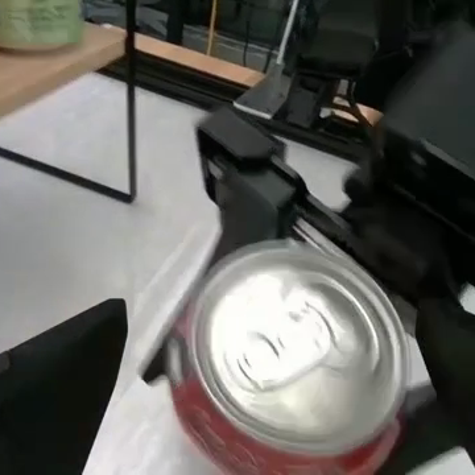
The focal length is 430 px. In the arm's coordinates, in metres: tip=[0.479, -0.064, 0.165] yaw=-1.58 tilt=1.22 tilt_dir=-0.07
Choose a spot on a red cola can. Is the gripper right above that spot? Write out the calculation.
Red cola can: pixel (288, 350)
Going straight down, the gripper lands at: (267, 317)
Offset right in the picture ≈ 0.005 m
Offset up in the picture ≈ -0.008 m
Picture right, in the arm's axes = (cos(yaw), sin(yaw)) = (cos(-1.58), sin(-1.58)) = (-0.009, -1.000)
Picture up, in the arm's axes = (-sin(yaw), cos(yaw)) = (1.000, -0.009)
Move = offset right × picture right + offset up × picture up = 0.005 × (-0.009, -1.000) + (-0.008) × (1.000, -0.009) = (-0.008, -0.005) m
Target = tip + move = (0.479, -0.064) + (-0.008, -0.005) = (0.471, -0.069) m
Length of the move = √((-0.008)² + (-0.005)²) = 0.009 m
Lined up (within 0.02 m)? 0.009 < 0.02, so yes
